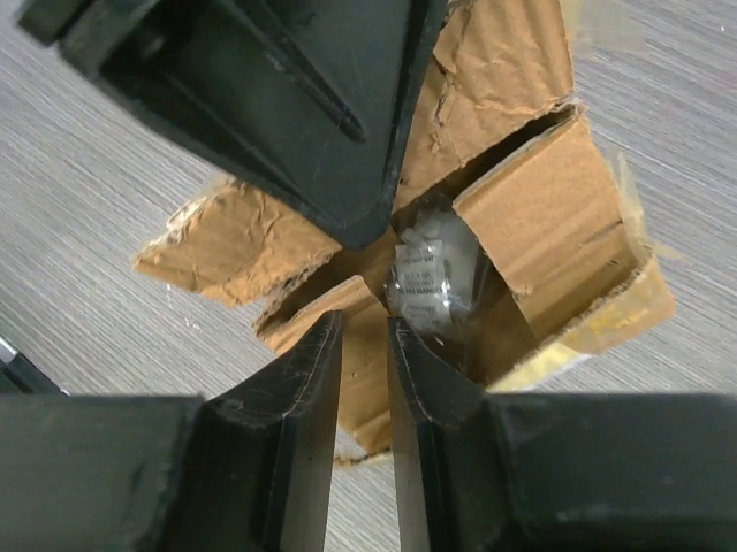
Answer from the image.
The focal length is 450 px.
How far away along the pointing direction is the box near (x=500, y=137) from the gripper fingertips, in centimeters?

1.9 cm

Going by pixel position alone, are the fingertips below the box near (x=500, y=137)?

yes

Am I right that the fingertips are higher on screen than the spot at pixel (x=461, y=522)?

yes

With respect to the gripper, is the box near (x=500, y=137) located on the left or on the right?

right

